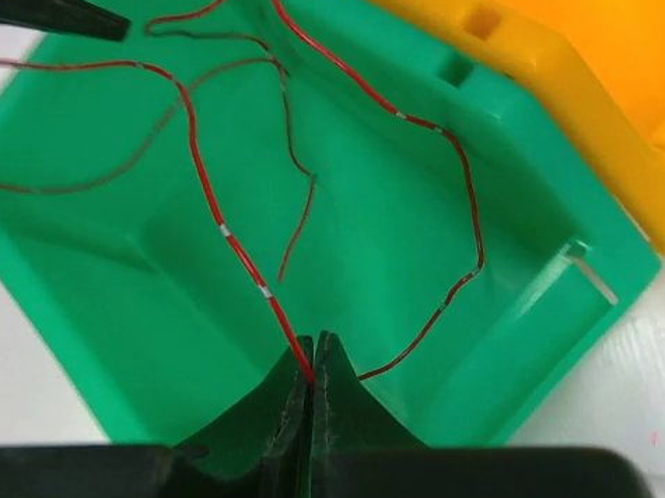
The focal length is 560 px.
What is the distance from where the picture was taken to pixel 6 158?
7.21 inches

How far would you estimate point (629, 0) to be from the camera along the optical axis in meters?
0.186

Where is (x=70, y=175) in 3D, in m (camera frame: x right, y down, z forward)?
(-0.095, -0.027, 0.202)

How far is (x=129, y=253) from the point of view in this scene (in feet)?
0.751

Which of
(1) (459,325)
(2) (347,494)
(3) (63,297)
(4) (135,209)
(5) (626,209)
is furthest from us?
(4) (135,209)

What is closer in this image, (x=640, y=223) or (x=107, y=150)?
(x=640, y=223)

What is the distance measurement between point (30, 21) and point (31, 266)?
7.3 centimetres

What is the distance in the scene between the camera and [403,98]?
148 mm

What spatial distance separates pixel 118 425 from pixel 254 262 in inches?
3.73

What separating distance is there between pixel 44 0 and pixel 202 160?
117mm

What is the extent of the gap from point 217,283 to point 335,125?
0.255ft

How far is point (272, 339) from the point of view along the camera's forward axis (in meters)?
0.207

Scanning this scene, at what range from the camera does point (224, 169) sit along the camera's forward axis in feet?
0.765

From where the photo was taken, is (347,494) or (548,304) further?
(548,304)

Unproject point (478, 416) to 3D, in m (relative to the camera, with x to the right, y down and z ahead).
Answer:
(0.035, 0.040, 0.131)

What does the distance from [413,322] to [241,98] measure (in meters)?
0.117

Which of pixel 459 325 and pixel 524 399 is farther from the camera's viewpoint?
pixel 459 325

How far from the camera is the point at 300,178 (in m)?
0.219

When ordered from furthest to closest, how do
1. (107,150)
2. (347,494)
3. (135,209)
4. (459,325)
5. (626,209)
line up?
(135,209) → (107,150) → (459,325) → (626,209) → (347,494)

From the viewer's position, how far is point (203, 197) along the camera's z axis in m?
0.233

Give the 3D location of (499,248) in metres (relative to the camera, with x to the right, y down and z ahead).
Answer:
(0.055, 0.000, 0.182)

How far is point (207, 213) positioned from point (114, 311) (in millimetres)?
68

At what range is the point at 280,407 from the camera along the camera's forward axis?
0.299 feet
